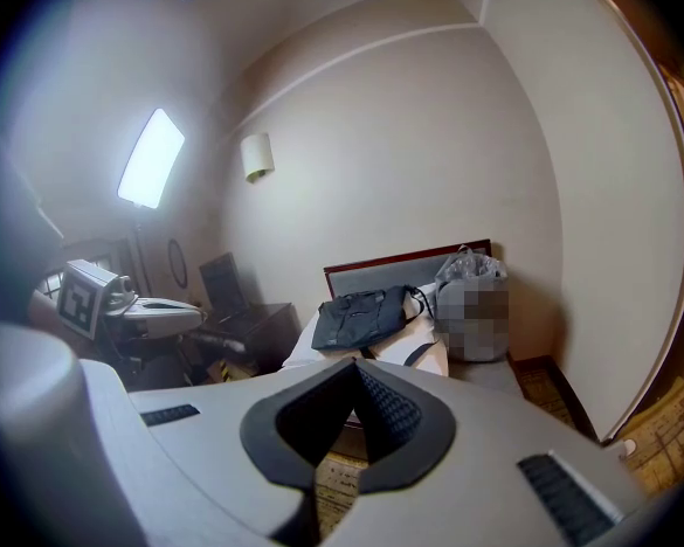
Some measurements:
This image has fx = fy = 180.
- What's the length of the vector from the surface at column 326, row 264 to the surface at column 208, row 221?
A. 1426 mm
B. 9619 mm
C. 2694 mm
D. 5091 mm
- A.
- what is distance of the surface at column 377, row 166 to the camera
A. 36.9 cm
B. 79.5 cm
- B.
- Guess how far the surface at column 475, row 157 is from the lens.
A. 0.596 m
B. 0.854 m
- A.
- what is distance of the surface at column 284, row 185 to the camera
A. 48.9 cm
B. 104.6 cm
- B.
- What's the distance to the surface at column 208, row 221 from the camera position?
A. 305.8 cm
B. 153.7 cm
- B.
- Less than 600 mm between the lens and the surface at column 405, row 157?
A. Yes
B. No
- B.
